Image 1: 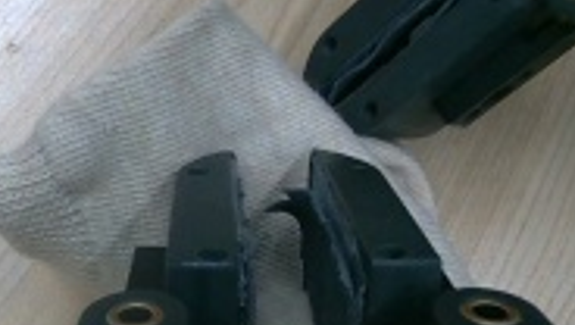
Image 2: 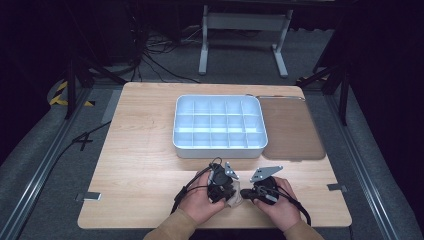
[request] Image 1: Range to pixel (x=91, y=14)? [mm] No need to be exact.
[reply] 145
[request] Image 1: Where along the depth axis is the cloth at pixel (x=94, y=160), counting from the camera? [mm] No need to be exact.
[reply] 95
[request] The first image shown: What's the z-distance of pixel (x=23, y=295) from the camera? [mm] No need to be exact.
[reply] 123
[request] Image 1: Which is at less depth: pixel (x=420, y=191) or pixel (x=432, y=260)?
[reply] pixel (x=432, y=260)
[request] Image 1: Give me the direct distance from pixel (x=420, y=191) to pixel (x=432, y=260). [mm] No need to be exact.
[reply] 37
